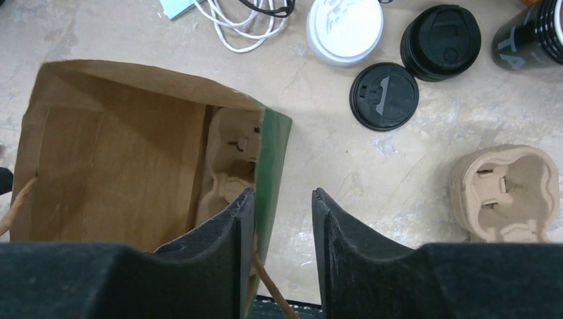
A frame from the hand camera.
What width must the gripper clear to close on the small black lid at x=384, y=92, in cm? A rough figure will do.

9 cm

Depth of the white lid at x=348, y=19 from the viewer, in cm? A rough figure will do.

33 cm

